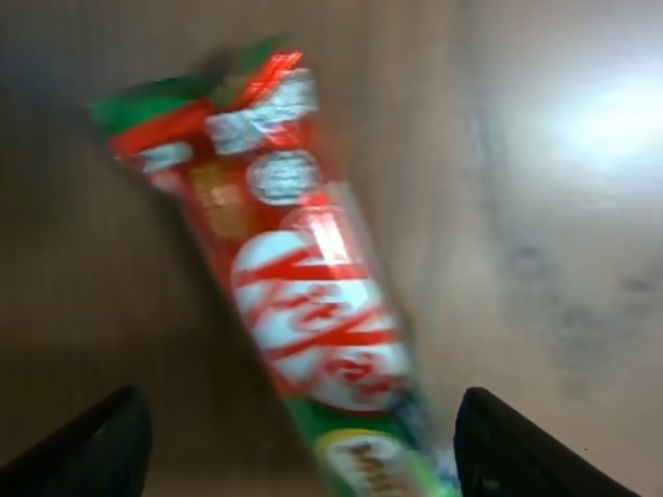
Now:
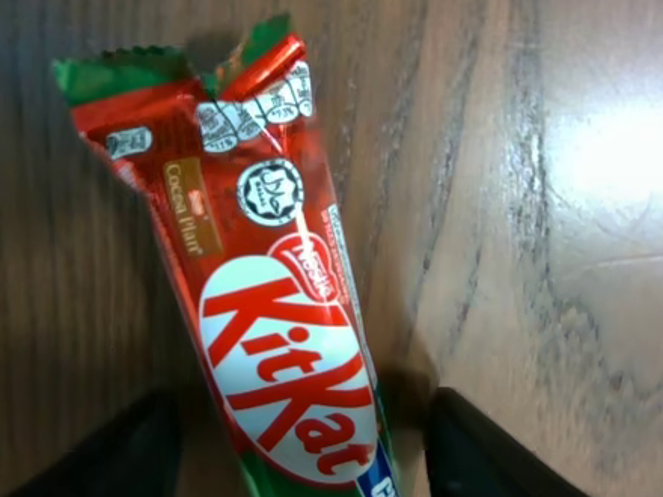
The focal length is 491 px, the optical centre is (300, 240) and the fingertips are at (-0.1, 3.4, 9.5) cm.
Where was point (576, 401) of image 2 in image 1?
[536, 333]
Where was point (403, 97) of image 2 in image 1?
[365, 85]
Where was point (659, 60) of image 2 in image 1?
[583, 46]
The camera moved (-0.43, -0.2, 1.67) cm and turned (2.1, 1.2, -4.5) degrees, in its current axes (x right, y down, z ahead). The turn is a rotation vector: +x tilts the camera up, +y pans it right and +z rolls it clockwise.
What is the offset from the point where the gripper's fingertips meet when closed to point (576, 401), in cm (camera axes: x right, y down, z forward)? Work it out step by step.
Match in image 1: (536, 333)
Lens distortion: small
Without the rotation = (536, 333) rotated by (-2.1, -1.2, 4.5) degrees = (517, 369)
Disparity in x = 517 − 576 = -59 px
Pixels from centre = 517 − 300 = 217 px
Depth = (focal length × move right − pixels from centre × move ahead) / disparity = (491 × (-0.43) − 217 × 1.67) / (-59) = (-211.13 − 362.39) / (-59) = -573.52 / (-59) = 9.7 cm
Right of the camera = (x − centre x) × depth / focal length = (576 − 300) × 9.7 / 491 = 5.5 cm
Down from the camera = (y − centre y) × depth / focal length = (401 − 240) × 9.7 / 491 = 3.2 cm
Offset = (right, down, depth) − fingertips = (5.5, 3.2, 9.7) − (-0.1, 3.4, 9.5) = (5.6, -0.2, 0.2) cm
Would closing now pinch that exact spot? no
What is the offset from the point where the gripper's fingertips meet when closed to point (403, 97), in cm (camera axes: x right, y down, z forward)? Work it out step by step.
Match in image 1: (365, 85)
Lens distortion: small
Without the rotation = (365, 85) rotated by (-2.1, -1.2, 4.5) degrees = (365, 110)
Disparity in x = 365 − 403 = -38 px
Pixels from centre = 365 − 300 = 65 px
Depth = (focal length × move right − pixels from centre × move ahead) / disparity = (491 × (-0.43) − 65 × 1.67) / (-38) = (-211.13 − 108.55) / (-38) = -319.68 / (-38) = 8.4 cm
Right of the camera = (x − centre x) × depth / focal length = (403 − 300) × 8.4 / 491 = 1.8 cm
Down from the camera = (y − centre y) × depth / focal length = (97 − 240) × 8.4 / 491 = -2.4 cm
Offset = (right, down, depth) − fingertips = (1.8, -2.4, 8.4) − (-0.1, 3.4, 9.5) = (1.9, -5.8, -1.1) cm
Would closing now pinch that exact spot? no
